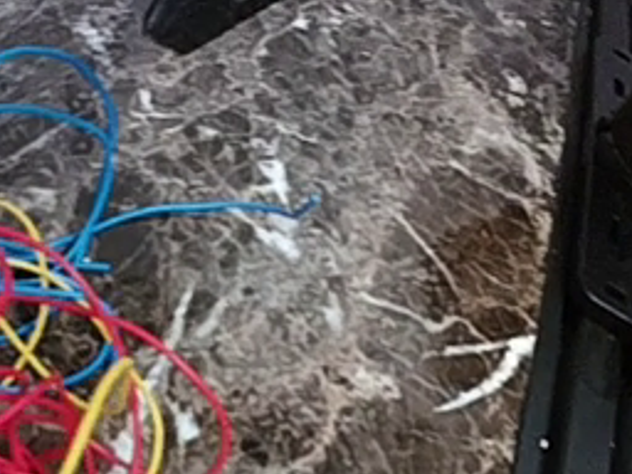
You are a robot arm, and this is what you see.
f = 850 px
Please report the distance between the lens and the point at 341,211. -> The camera is 30.3 cm from the point at 341,211.
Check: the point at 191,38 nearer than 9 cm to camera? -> No
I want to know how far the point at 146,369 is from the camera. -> That's 23.7 cm.
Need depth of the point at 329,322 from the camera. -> I'd say 27.2 cm.
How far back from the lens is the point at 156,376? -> Its depth is about 23.7 cm.
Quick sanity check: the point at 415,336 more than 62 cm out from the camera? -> No
